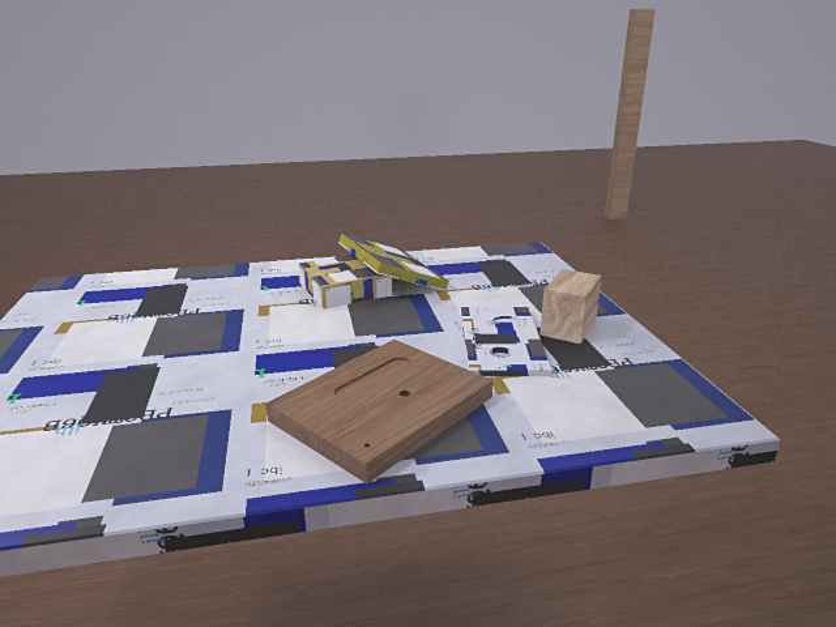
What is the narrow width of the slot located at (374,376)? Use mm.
25 millimetres
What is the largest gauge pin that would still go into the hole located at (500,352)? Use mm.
27 millimetres
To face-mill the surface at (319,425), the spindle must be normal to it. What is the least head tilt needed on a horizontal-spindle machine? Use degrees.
89°
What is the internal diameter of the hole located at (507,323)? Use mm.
45 millimetres
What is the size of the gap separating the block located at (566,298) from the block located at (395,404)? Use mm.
162 millimetres
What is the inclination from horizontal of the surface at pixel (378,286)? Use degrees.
90°
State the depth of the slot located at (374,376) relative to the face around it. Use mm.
3 millimetres
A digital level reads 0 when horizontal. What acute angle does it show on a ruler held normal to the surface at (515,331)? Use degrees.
84°
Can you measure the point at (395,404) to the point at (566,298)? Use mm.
276 millimetres
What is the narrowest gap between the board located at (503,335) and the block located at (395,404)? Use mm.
19 millimetres
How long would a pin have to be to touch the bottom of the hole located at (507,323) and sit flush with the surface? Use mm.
4 millimetres
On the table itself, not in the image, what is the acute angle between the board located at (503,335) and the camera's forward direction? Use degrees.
0°
